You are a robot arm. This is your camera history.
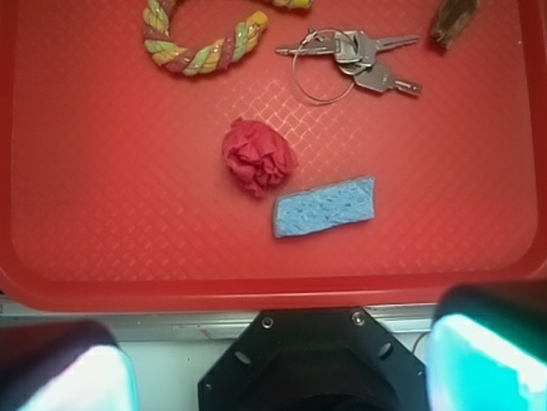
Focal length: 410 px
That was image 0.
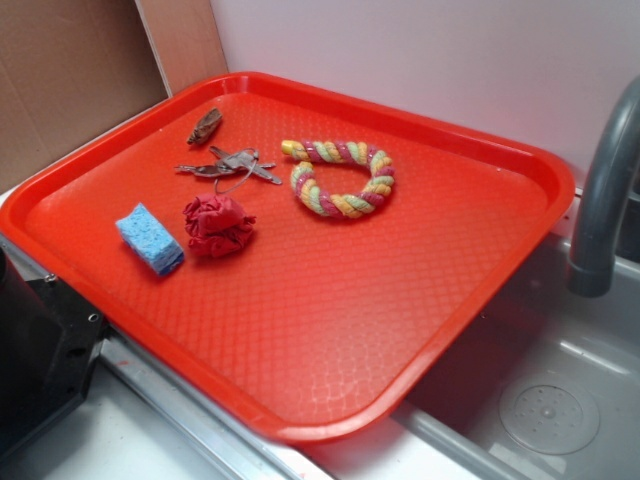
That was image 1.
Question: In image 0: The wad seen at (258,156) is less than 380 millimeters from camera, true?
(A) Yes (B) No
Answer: (A) Yes

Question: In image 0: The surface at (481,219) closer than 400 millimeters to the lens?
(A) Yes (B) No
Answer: (A) Yes

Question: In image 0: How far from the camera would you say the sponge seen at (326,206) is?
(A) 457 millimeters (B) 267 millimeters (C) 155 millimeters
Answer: (B) 267 millimeters

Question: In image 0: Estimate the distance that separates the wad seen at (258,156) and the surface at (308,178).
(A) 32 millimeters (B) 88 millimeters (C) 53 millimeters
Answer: (C) 53 millimeters

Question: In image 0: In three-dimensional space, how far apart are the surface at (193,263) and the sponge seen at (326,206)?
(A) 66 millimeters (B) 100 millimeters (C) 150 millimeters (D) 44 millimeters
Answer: (B) 100 millimeters

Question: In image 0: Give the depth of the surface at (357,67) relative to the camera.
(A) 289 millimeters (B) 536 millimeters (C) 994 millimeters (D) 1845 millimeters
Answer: (A) 289 millimeters

